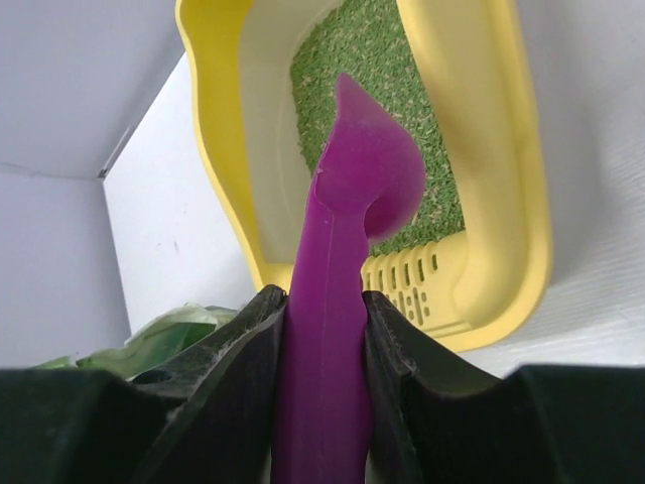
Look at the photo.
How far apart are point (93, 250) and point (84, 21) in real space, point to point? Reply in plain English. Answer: Point (93, 250) and point (84, 21) sit about 0.509 meters from each other.
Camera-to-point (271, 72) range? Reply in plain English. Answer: Point (271, 72) has a depth from the camera of 0.471 meters.
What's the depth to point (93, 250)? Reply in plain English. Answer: The image puts point (93, 250) at a depth of 0.972 meters.
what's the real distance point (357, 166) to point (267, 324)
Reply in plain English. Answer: As the crow flies, point (357, 166) to point (267, 324) is 0.084 meters.
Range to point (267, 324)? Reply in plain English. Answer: From the lens, point (267, 324) is about 0.100 meters away.
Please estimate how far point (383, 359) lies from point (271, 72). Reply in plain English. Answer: Point (383, 359) and point (271, 72) sit about 0.445 meters from each other.
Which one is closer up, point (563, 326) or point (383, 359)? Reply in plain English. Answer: Looking at point (563, 326) and point (383, 359), the camera sits closer to point (383, 359).
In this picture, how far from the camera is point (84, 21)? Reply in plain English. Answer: From the viewpoint of this photo, point (84, 21) is 0.631 meters away.
